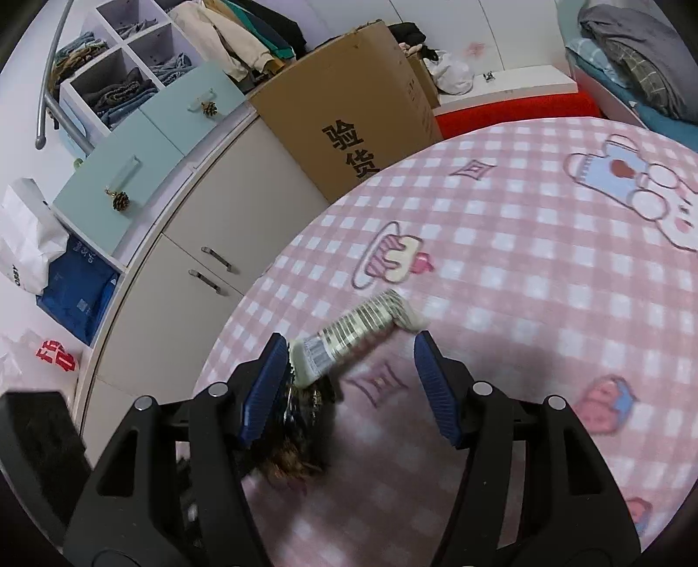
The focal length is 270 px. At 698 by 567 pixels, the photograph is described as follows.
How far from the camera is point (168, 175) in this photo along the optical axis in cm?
60.9

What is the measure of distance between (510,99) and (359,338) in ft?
3.71

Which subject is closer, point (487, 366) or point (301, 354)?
point (487, 366)

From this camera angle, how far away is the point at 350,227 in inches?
8.28

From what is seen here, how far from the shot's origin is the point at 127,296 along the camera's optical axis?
44.1 centimetres

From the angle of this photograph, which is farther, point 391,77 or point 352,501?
point 391,77

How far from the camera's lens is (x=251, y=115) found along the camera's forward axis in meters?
0.74

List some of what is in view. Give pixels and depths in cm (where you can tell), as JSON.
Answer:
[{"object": "dark wrapper", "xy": [296, 444], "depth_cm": 11.1}, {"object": "blue bag", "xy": [78, 297]}, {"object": "white bag", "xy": [26, 244]}]

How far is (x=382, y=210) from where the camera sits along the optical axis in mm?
203

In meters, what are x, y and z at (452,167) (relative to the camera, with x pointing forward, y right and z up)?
(0.189, 0.079, 0.080)

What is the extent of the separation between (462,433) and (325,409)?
3.56 inches

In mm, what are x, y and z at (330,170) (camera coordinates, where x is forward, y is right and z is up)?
(892, -69, 343)

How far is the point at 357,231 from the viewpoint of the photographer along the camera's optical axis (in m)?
0.20

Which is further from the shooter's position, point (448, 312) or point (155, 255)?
point (155, 255)

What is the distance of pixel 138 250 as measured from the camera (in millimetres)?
533

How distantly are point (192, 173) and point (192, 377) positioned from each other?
57.3 centimetres

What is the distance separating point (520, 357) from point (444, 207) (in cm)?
11.0

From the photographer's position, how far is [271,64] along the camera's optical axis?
2.473ft
